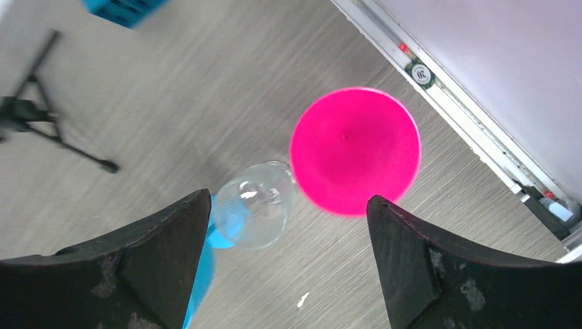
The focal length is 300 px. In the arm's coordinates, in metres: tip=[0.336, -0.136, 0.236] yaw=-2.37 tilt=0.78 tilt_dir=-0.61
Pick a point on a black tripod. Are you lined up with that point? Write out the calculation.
Black tripod: at (20, 112)
Where the gripper would land if lowered vertically: (301, 182)
Gap right in the image ≈ -0.338 m
Gap up in the image ≈ 0.054 m
Image right, in the arm's axes = (cos(yaw), sin(yaw)) = (cos(-2.37), sin(-2.37)) = (-0.717, -0.697)
Image up, in the arm's axes = (-sin(yaw), cos(yaw)) = (0.697, -0.717)
Move = gap right * image right + gap up * image up = -0.338 * (-0.717, -0.697) + 0.054 * (0.697, -0.717) = (0.280, 0.197) m
New position = tip + move = (0.336, -0.136) + (0.280, 0.197) = (0.616, 0.061) m
Length of the move = sqrt(0.280^2 + 0.197^2) = 0.342 m
Lined up (within 0.02 m)? 0.342 >= 0.02, so no
